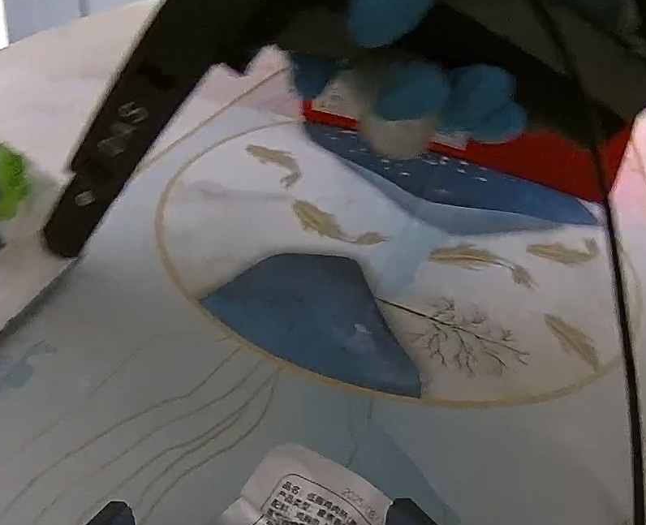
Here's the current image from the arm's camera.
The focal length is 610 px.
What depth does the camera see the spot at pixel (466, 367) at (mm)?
Its depth is about 218 mm.
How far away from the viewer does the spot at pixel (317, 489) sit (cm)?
It's 16.2 cm away.
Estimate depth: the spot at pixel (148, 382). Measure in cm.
It's about 19.6 cm away.
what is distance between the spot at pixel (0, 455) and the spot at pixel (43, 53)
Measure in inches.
The distance is about 17.4 in.
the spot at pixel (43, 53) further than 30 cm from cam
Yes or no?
Yes
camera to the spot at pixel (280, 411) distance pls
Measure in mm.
The depth is 192 mm.
